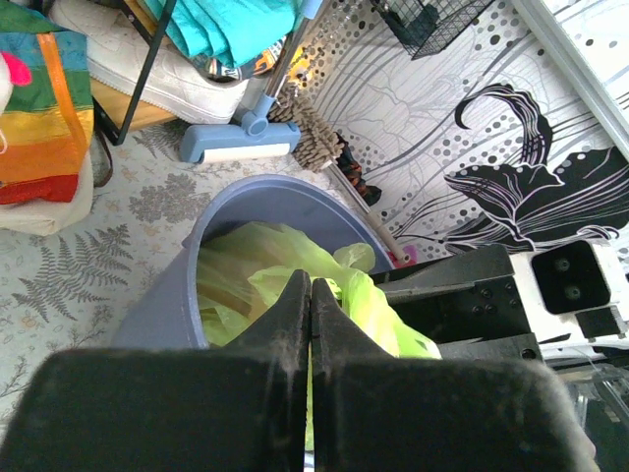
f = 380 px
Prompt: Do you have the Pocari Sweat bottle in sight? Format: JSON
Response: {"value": false}

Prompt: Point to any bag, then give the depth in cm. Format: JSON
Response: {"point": [369, 300], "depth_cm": 15.3}

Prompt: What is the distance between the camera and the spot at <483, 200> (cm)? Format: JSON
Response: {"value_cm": 79.7}

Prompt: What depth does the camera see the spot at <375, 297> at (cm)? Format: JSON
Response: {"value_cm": 15.6}

